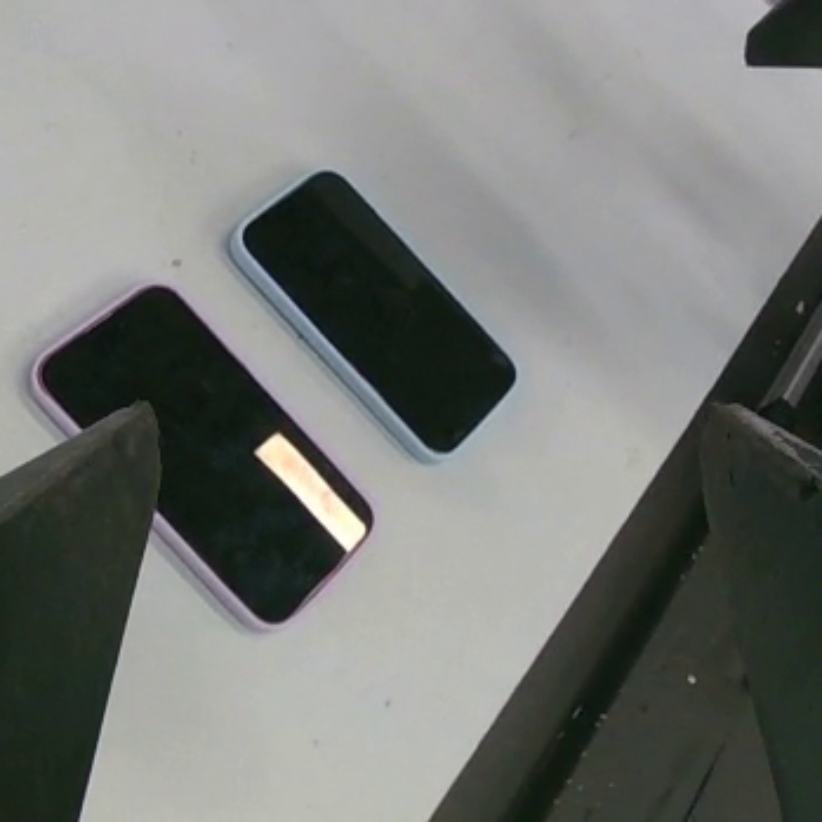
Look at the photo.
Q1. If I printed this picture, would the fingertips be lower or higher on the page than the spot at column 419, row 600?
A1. Higher.

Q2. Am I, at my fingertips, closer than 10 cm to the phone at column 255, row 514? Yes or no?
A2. No.

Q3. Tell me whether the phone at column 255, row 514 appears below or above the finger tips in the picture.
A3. Below.

